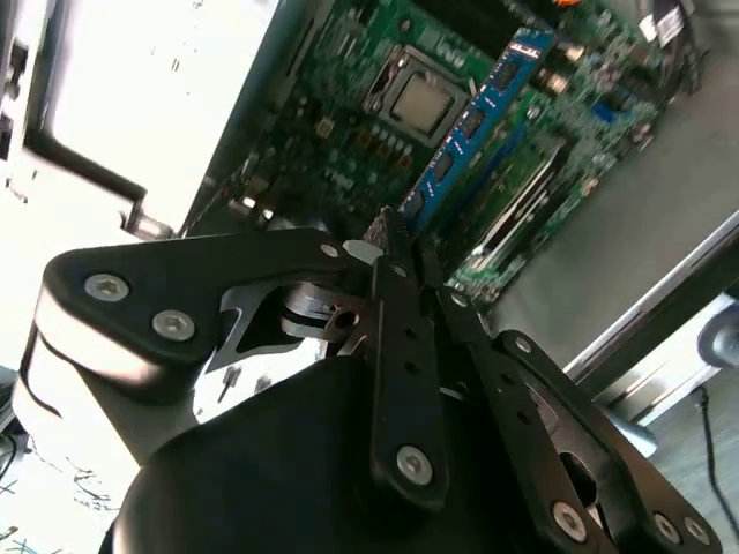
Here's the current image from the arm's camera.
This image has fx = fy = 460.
Q: How far is the blue board located at (479,121) from where the picture was taken?
(a) 0.300 m (b) 0.151 m
A: b
Q: Depth estimate for the processor socket located at (420,102), please.
(a) 0.336 m (b) 0.637 m (c) 1.208 m (d) 0.177 m
A: a
Q: Give the 3D distance separating the processor socket located at (420,102) and the surface at (146,81).
(a) 0.195 m (b) 0.085 m (c) 0.129 m
A: a
Q: How far back from the lens is the surface at (269,491)?
(a) 0.060 m (b) 0.127 m (c) 0.029 m (d) 0.266 m
A: a
Q: Under 0.1 m from the camera, the surface at (356,40)?
(a) Yes (b) No
A: b
Q: Given the surface at (27,94) and the surface at (277,462), return the one closer to the camera.
(a) the surface at (27,94) (b) the surface at (277,462)
A: b
Q: Compute the depth of the surface at (141,165) in camera coordinates.
(a) 0.454 m (b) 0.113 m (c) 0.227 m (d) 0.910 m
A: c
